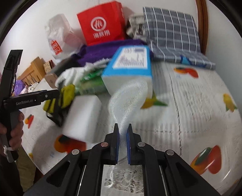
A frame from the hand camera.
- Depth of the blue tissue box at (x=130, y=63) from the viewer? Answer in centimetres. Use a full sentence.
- Seen from the camera, the blue tissue box at (x=130, y=63) lies at a depth of 16.7 cm.
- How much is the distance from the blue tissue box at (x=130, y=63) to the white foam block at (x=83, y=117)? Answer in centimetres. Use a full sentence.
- The direct distance between the blue tissue box at (x=130, y=63) and the white foam block at (x=83, y=117) works out to 12.8 cm.
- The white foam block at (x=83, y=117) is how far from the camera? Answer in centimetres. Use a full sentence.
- From where the picture was taken, the white foam block at (x=83, y=117) is about 13.6 cm away.
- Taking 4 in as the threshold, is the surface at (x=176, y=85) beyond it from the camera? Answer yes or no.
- yes
